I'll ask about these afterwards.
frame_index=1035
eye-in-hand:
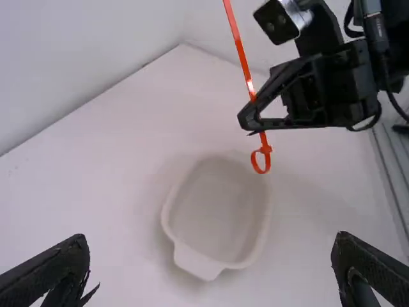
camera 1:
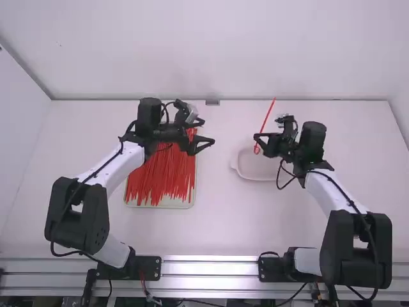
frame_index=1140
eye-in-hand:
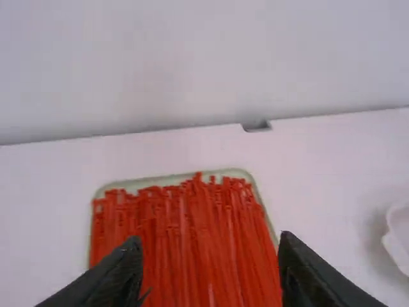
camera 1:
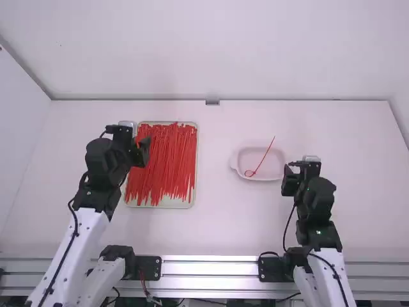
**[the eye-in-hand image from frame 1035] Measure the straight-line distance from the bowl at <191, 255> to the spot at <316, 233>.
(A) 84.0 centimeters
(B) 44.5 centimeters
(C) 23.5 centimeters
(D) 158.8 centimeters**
C

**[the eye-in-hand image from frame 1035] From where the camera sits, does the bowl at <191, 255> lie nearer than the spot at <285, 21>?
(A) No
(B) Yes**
A

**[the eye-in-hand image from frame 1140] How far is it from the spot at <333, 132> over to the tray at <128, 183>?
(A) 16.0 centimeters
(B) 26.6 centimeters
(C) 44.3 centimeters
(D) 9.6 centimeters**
C

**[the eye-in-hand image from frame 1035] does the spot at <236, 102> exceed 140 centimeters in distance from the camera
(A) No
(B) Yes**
A

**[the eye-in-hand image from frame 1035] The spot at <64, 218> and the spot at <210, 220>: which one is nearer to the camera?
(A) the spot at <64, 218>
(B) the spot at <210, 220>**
A

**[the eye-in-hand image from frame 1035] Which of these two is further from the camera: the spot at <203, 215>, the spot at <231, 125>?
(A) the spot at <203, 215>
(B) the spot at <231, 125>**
B

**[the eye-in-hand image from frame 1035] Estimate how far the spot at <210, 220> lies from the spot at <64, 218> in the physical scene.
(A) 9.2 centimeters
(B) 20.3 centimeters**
B

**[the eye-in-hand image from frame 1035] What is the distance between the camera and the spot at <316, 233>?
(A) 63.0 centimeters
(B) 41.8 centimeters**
B

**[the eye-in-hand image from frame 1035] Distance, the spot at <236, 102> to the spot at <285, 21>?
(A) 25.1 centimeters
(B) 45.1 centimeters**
B

